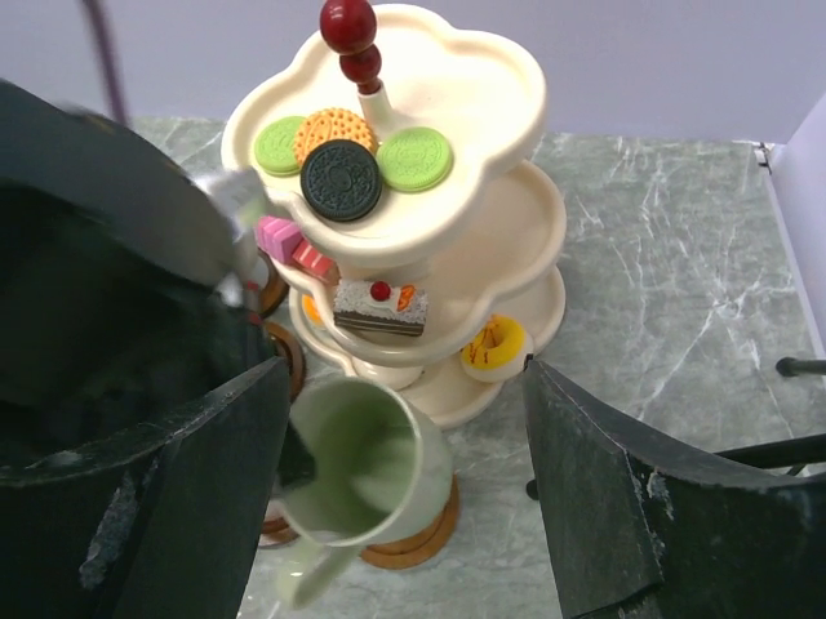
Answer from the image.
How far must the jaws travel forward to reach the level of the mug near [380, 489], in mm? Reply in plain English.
Depth-wise, along the approach, the mug near [380, 489] lies in front of the fingers by 37 millimetres.
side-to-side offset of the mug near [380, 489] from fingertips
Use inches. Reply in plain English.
The off-center distance of the mug near [380, 489] from the gripper centerline is 0.9 inches left.
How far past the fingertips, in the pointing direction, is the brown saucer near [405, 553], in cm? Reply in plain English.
Moving straight along its axis, the tool tip reaches the level of the brown saucer near [405, 553] after 2.7 centimetres.
